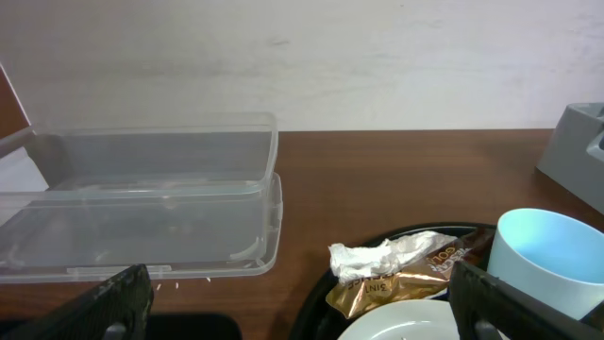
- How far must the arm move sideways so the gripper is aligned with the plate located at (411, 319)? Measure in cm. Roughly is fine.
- 9 centimeters right
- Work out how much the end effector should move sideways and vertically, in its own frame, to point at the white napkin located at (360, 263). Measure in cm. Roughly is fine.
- 5 centimeters right and 12 centimeters down
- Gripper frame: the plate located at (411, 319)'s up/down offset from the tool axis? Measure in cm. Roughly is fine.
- 15 centimeters down
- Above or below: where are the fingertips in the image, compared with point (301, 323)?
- Above
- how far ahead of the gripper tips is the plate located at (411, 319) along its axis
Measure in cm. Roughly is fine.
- About 10 centimeters
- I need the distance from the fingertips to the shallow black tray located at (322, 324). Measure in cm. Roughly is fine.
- About 18 centimeters
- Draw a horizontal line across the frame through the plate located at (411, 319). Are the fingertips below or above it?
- Above
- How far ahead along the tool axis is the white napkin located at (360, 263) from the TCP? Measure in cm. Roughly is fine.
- About 14 centimeters
